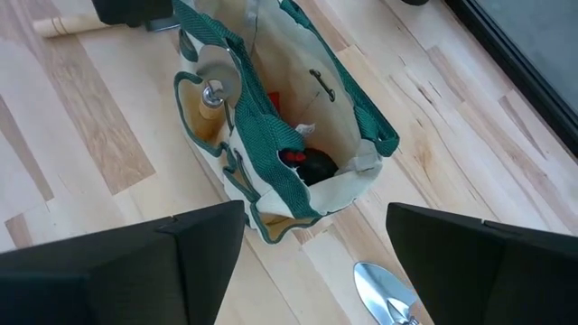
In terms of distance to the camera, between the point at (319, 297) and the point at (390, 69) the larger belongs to the point at (390, 69).
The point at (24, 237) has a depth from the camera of 26.7 cm.
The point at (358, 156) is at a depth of 21.2 cm.
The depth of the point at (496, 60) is 44.0 cm.
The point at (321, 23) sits 40.0 cm from the camera.
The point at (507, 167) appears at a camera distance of 39.0 cm.
